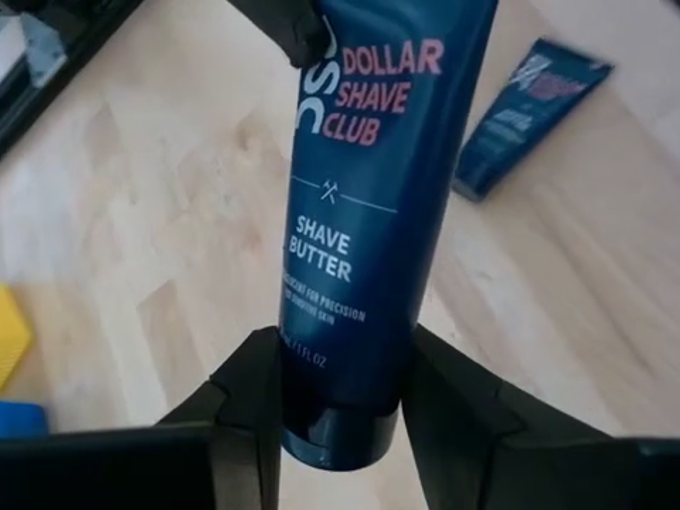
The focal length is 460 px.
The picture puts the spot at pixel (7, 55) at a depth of 55 cm.
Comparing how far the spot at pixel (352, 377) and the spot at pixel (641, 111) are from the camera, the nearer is the spot at pixel (352, 377).
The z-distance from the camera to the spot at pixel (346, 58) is 8 cm.
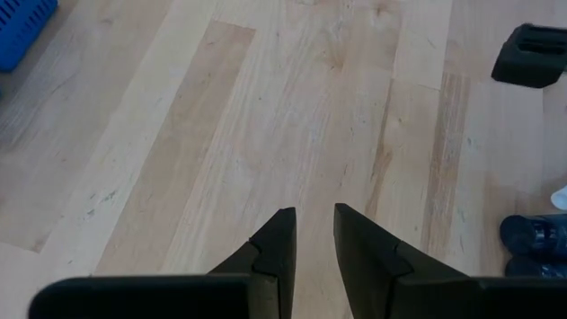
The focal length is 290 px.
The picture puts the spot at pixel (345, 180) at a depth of 24 cm.
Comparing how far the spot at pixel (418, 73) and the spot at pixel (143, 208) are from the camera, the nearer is the spot at pixel (143, 208).
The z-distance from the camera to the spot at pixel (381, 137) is 25 cm.
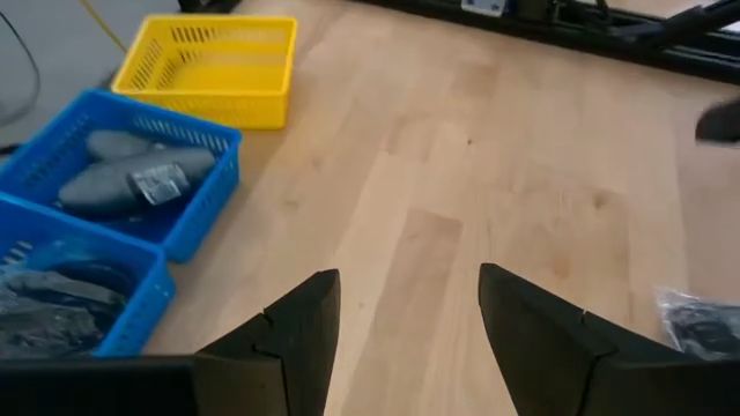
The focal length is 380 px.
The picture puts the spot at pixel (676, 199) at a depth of 34 cm.
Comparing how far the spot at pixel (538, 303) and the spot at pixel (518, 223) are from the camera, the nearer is the spot at pixel (538, 303).
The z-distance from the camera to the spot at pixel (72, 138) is 31 cm.
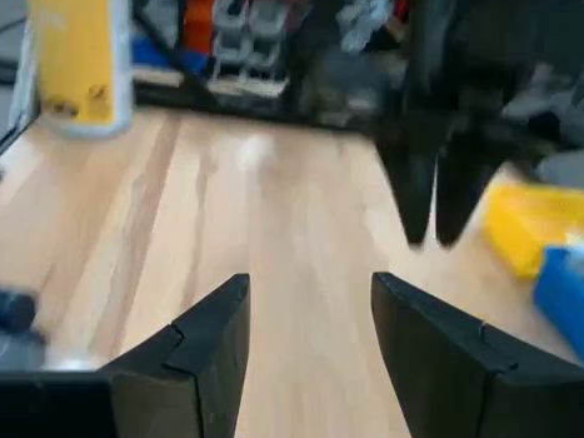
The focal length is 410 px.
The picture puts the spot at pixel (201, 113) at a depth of 62 cm.
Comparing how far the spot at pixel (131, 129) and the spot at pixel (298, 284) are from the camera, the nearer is the spot at pixel (298, 284).
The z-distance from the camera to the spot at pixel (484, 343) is 7 cm.
